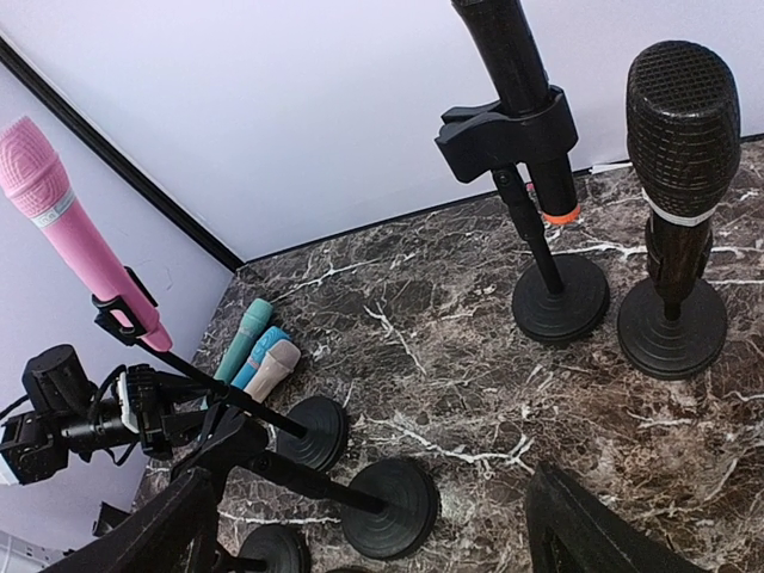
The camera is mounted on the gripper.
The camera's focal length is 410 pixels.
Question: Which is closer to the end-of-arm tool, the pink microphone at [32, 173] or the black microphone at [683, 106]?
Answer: the black microphone

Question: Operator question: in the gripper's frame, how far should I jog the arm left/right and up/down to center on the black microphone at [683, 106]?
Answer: right: 3.5 inches / up: 3.8 inches

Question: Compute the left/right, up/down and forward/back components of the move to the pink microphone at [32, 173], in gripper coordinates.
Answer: left: 8.4 inches / up: 2.8 inches / forward: 5.5 inches

